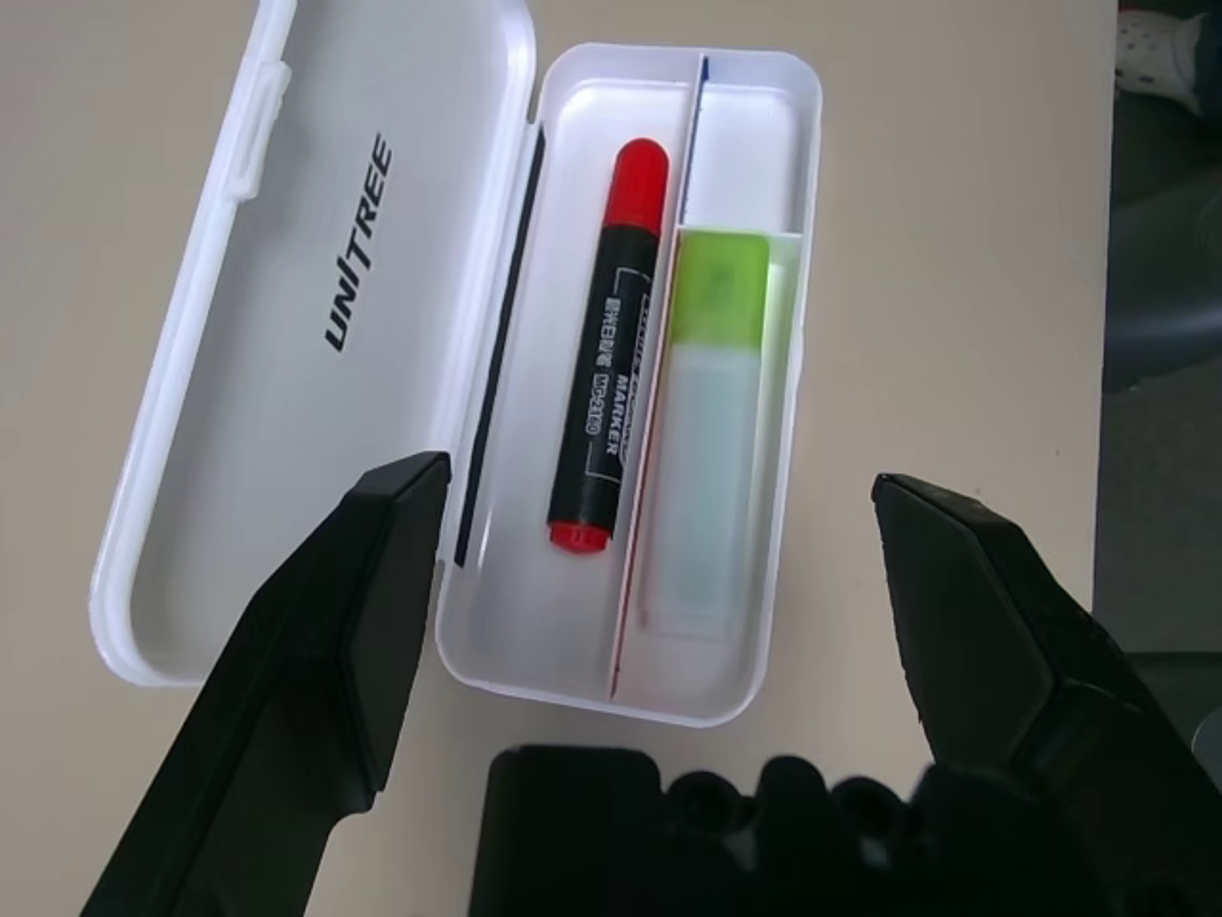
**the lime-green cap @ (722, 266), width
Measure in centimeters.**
2.6 cm.

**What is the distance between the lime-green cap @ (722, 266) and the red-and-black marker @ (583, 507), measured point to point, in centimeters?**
7.9 cm.

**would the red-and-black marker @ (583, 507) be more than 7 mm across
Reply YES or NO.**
YES.

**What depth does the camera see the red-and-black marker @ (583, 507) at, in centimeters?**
19.9 cm.

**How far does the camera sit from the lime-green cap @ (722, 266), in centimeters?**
21.4 cm.

